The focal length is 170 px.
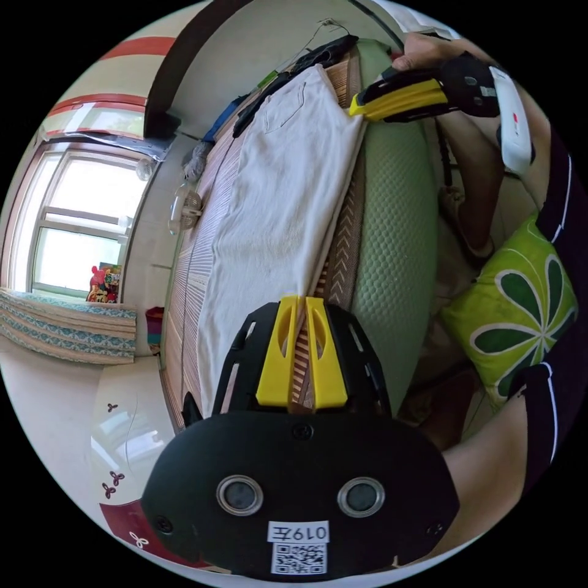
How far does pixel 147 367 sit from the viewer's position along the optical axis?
1.376m

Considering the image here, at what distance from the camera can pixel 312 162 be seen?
238 mm

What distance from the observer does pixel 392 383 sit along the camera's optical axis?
19.3 centimetres

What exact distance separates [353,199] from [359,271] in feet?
0.324

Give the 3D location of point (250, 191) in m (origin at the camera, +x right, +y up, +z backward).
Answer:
(-0.116, 0.266, -0.374)

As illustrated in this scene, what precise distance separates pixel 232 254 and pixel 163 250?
1.864 meters

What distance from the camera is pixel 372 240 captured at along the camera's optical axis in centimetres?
19.8

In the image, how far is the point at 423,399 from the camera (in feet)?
1.427

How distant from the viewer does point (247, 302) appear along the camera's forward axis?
0.312m

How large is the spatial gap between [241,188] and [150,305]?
193.7cm

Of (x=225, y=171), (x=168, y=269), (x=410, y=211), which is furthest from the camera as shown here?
(x=168, y=269)

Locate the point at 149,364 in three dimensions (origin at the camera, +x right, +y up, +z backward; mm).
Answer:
(-1653, -746, -1433)

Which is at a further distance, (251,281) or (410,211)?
(251,281)

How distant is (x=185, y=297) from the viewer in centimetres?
78.0

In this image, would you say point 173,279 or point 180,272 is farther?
point 173,279

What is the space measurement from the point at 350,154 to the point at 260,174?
24.2cm

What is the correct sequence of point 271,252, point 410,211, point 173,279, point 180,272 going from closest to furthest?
point 410,211 < point 271,252 < point 180,272 < point 173,279

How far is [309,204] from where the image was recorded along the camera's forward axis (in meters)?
0.234

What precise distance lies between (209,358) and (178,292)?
87.1cm

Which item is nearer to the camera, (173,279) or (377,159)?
(377,159)

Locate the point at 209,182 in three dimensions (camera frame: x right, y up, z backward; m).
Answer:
(-0.595, 0.783, -0.932)

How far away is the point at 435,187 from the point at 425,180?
0.037m

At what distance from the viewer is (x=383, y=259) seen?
0.193 m
